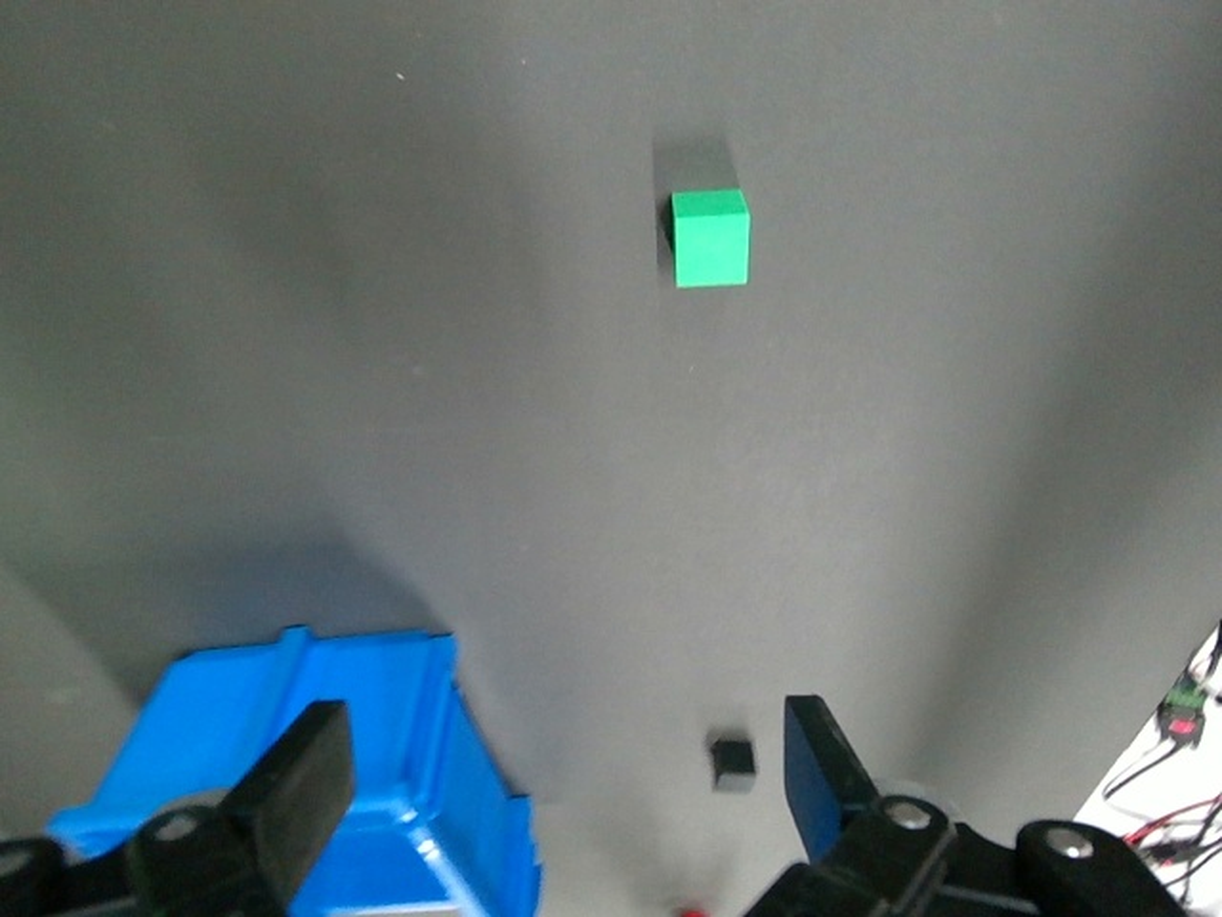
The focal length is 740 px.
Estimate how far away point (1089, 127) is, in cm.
34.8
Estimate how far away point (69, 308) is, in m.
0.411
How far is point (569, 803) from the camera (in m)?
0.764
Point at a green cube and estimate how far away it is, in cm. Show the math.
Pixel: (711, 218)
Endpoints: (709, 192), (714, 285)
Size in the image = sqrt((714 - 709)**2 + (285 - 192)**2) = 93 px
Real size ~ 4.6 cm
Distance from the camera = focal length * real size / size in the image = 740 * 4.6 / 93 = 36.6 cm
